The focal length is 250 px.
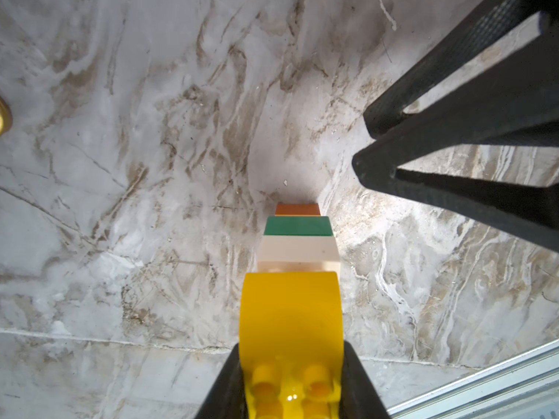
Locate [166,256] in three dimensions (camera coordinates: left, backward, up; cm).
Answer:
(9.3, -21.2, -3.7)

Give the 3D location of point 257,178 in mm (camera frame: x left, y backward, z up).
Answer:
(16, -182, 21)

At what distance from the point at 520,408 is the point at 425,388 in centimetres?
11.4

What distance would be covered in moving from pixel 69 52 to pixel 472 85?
212 mm

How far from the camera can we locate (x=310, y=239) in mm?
105

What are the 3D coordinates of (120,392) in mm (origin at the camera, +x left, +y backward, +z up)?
(173, -280, -189)

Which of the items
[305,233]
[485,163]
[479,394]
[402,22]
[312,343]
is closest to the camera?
[312,343]

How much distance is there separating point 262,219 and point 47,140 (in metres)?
0.157

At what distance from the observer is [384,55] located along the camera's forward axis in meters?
0.149

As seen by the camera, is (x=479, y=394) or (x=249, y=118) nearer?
(x=249, y=118)

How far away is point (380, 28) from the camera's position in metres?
0.145

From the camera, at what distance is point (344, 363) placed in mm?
77

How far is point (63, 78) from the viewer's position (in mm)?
167

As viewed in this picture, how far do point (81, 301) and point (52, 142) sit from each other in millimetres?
135

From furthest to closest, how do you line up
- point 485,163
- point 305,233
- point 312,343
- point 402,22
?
point 485,163 → point 402,22 → point 305,233 → point 312,343

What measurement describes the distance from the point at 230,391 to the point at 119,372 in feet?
0.897

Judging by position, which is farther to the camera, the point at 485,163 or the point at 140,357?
the point at 140,357

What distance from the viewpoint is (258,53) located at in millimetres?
154

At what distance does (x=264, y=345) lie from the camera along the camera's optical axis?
7.5cm

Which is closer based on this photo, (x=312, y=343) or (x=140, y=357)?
(x=312, y=343)

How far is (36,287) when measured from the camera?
0.231 m

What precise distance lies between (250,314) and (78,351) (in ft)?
0.932

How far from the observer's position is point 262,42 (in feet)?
0.498
